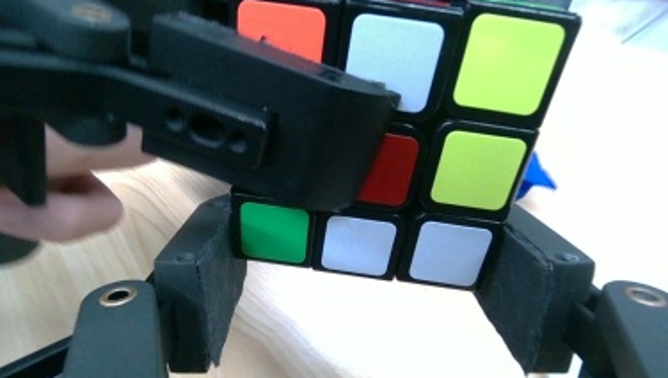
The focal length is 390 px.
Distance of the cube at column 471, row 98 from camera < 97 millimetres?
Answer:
yes
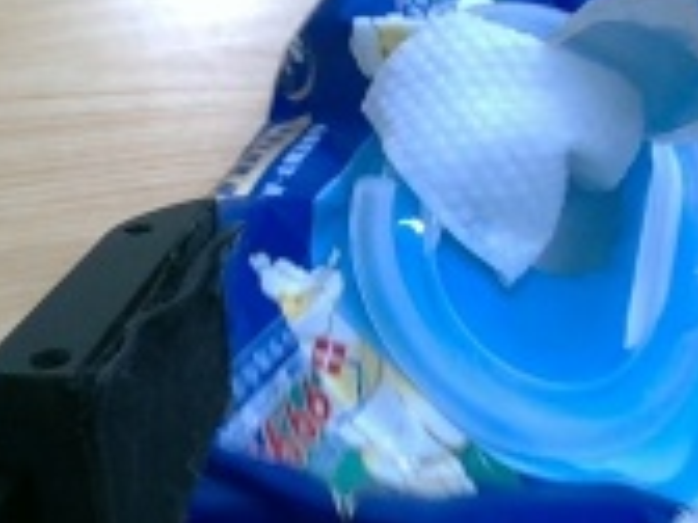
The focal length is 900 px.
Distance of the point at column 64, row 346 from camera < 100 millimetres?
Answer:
yes
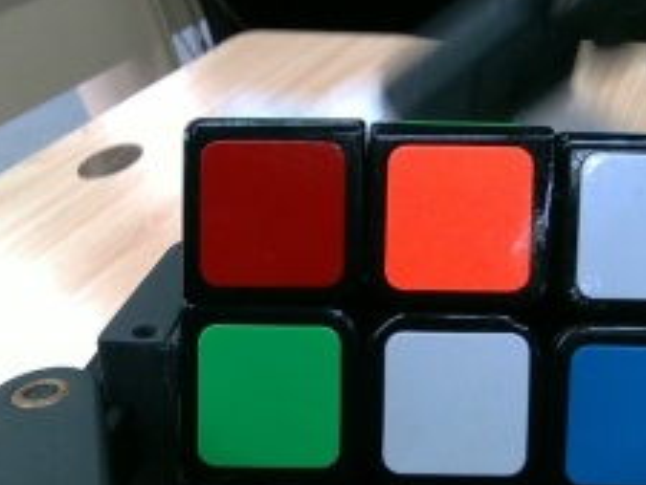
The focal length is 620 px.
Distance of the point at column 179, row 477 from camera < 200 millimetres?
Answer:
yes
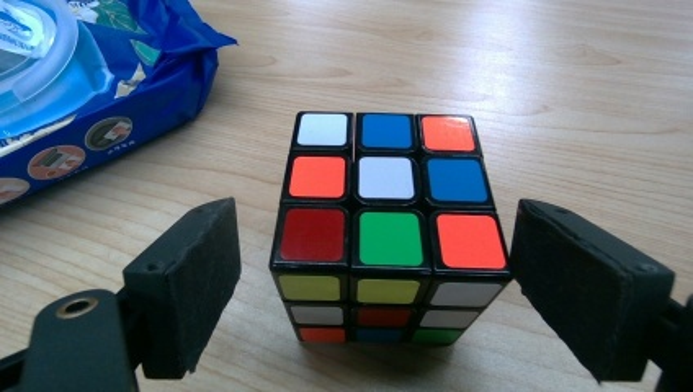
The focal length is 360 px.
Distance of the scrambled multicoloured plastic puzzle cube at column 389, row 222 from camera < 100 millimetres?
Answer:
yes
